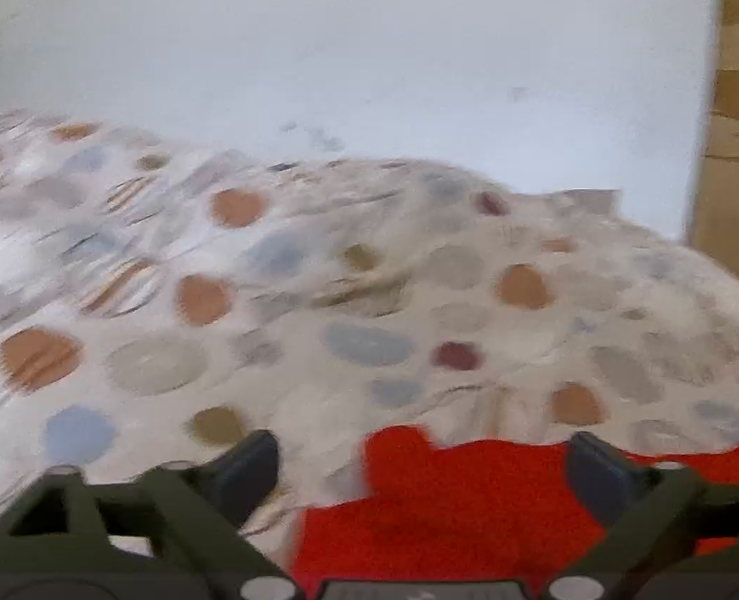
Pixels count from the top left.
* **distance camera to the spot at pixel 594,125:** 4.4 ft
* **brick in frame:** no
